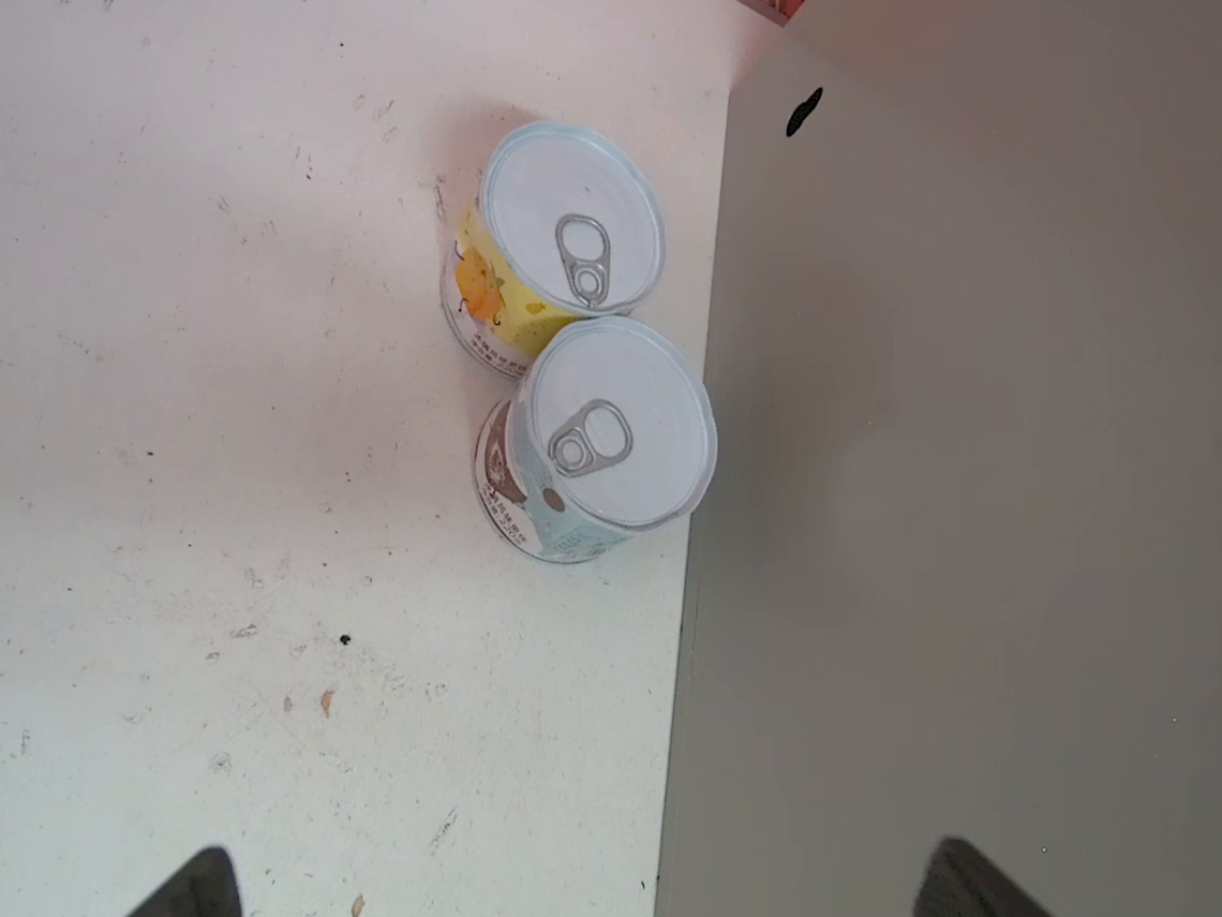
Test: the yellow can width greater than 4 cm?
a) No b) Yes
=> b) Yes
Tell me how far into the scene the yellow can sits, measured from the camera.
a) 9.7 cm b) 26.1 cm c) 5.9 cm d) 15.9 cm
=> b) 26.1 cm
